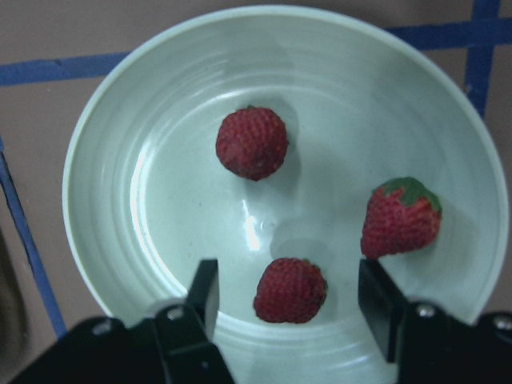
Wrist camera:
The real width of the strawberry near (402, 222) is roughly 31 millimeters.
